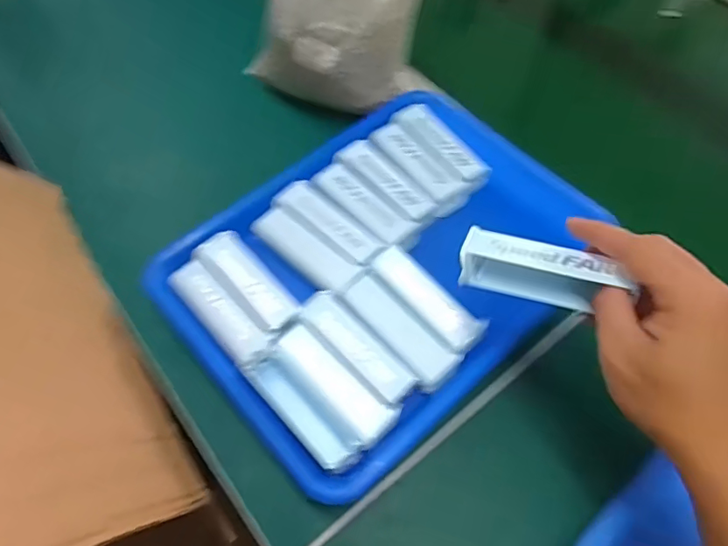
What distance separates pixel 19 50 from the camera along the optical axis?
0.610 m

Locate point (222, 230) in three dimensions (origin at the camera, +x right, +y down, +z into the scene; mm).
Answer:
(-120, -36, 450)

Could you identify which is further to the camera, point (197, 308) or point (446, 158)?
point (446, 158)

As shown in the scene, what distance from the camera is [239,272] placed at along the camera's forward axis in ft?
1.404

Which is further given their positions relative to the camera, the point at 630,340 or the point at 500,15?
the point at 500,15

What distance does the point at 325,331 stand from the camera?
0.404 m

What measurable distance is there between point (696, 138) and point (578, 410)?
610 mm

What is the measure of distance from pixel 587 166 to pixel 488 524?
0.667 metres

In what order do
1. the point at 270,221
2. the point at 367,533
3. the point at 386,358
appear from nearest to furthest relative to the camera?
the point at 367,533 < the point at 386,358 < the point at 270,221

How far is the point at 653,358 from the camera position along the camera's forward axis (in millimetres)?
266

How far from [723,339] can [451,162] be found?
287 mm

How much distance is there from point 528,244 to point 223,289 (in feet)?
0.771

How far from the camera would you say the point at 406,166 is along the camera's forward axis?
48.5 centimetres

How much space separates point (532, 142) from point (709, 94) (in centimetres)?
25.3

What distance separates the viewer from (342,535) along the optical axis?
358mm

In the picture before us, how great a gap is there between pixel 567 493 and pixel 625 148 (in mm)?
644

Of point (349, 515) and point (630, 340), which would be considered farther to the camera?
point (349, 515)

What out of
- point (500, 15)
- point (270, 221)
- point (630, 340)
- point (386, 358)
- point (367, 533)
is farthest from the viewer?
point (500, 15)

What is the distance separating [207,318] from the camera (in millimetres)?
410

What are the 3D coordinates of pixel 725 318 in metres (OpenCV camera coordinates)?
(0.171, 0.022, 0.251)

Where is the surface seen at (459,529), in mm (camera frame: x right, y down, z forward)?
(65, 174, 358)

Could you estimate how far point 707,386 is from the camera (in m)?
0.250

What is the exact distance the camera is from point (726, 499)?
24.8 cm
